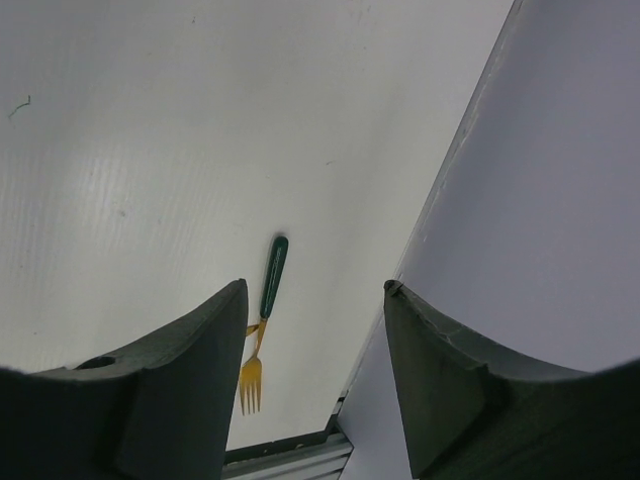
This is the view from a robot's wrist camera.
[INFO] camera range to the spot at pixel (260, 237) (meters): 0.344
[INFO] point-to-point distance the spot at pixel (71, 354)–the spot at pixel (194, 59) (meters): 0.233
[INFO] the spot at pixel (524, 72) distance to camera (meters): 0.453
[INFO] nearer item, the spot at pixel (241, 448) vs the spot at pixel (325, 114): spot at pixel (325, 114)
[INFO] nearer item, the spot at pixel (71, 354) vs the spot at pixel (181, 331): spot at pixel (181, 331)
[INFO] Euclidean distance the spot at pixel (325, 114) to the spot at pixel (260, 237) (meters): 0.118
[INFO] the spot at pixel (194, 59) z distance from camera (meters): 0.260
